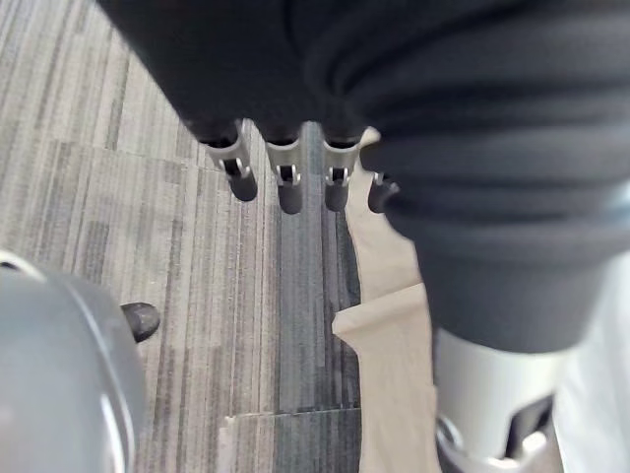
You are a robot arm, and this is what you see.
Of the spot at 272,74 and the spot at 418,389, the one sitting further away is the spot at 418,389.
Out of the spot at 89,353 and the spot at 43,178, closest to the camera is the spot at 89,353.
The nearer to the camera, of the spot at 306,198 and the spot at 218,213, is the spot at 218,213.
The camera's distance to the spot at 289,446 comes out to 21.9 inches.
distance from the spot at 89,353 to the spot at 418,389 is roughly 11.6 inches
